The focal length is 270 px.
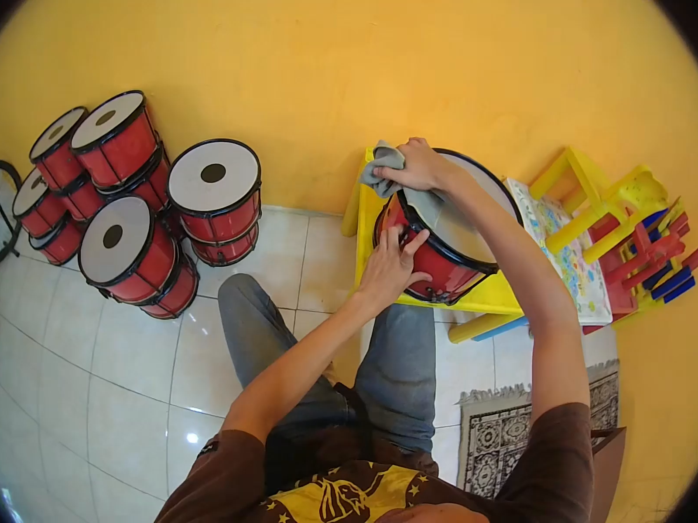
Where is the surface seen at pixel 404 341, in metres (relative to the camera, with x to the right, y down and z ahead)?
(0.113, 0.163, 0.526)

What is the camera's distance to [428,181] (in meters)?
0.373

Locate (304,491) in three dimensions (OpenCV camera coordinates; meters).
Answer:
(-0.049, 0.269, 0.225)

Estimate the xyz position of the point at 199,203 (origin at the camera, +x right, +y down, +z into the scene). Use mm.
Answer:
(-363, -146, 574)

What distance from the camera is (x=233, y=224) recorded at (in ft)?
2.367

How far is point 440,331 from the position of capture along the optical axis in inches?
36.64

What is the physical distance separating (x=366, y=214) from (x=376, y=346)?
30.2 cm

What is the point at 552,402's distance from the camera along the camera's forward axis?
175 millimetres

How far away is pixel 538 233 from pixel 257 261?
0.976 m

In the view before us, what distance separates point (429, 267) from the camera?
46.4 centimetres

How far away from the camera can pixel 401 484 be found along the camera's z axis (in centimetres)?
22.7

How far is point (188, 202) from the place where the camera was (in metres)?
0.568

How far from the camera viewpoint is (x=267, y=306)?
0.583 metres

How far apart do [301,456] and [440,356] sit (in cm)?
68.6

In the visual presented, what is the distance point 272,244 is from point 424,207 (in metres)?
0.711

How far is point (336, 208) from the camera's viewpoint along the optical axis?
3.440 feet
